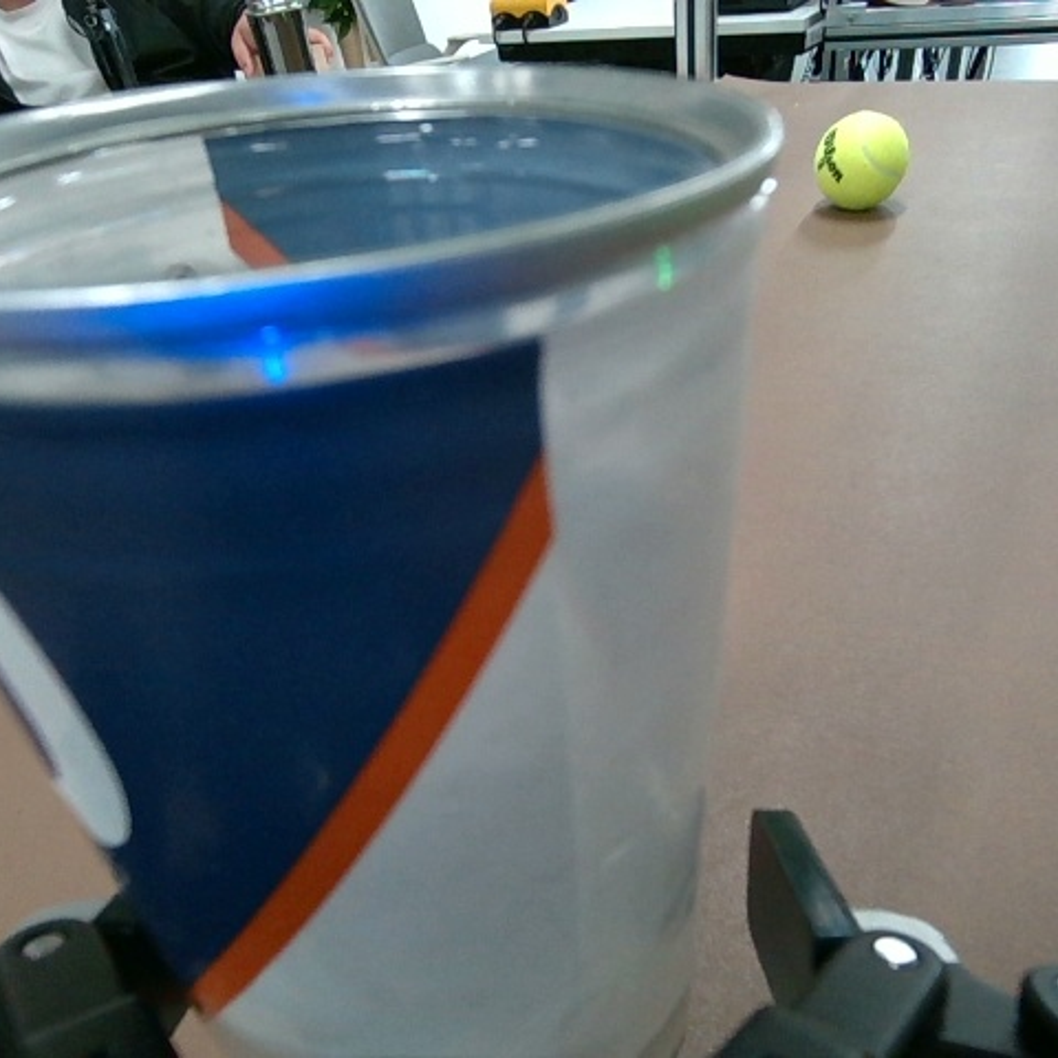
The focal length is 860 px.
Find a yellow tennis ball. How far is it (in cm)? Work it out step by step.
Pixel: (862, 153)
Edge pixels: (862, 111), (862, 208)
Span in the image = 208 - 111 = 97 px
Actual span ≈ 7.2 cm
Depth = focal length * actual span / span in the image = 860 * 7.2 / 97 = 63.8 cm
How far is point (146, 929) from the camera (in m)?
0.117
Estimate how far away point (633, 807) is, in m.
0.144
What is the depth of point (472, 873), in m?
0.113
